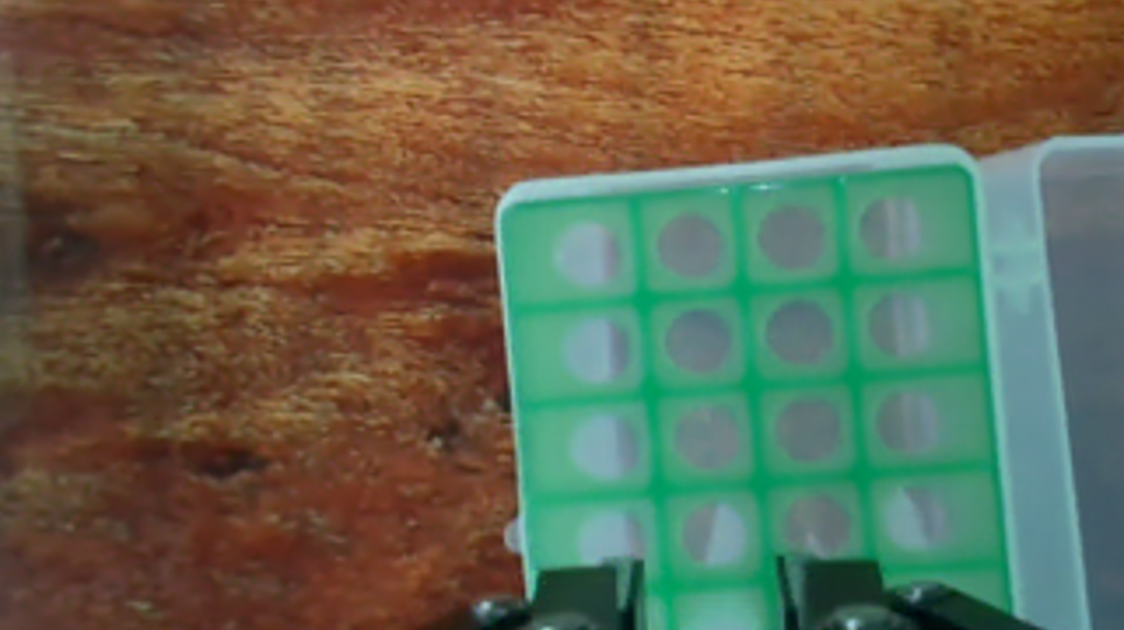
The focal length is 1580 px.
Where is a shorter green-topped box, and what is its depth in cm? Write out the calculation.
Location: (747, 316)
Opposite edges: (516, 419), (994, 378)
Size in the image = sqrt((994 - 516)**2 + (419 - 378)**2) = 480 px
Real size ~ 8.4 cm
Distance from the camera = focal length * real size / size in the image = 1580 * 8.4 / 480 = 27.6 cm
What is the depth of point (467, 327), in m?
0.411
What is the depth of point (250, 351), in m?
0.412
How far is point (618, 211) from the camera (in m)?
0.276
